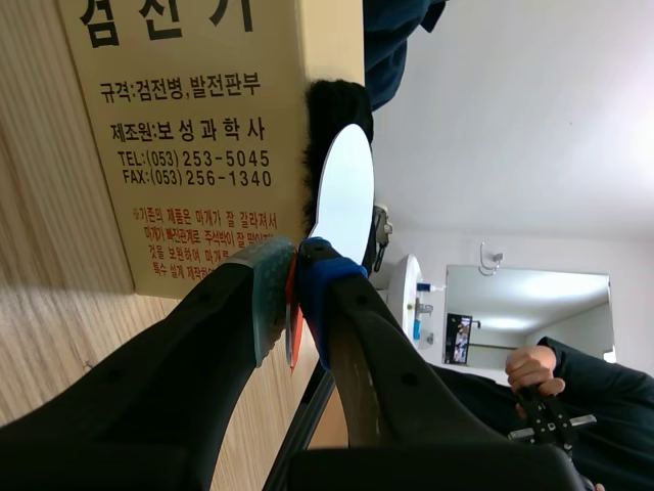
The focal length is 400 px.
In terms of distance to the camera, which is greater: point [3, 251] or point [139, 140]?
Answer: point [139, 140]
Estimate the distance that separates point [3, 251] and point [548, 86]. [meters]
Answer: 1.403
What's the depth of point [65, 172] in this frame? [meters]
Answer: 0.161
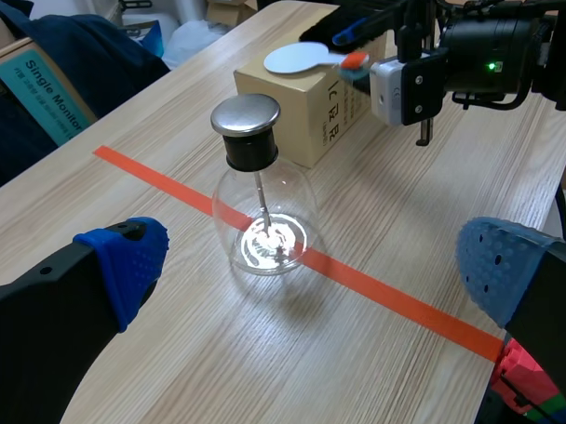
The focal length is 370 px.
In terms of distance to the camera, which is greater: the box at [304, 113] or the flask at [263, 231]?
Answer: box
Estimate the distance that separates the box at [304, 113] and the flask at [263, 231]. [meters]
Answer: 0.139
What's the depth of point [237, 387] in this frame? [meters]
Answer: 0.282
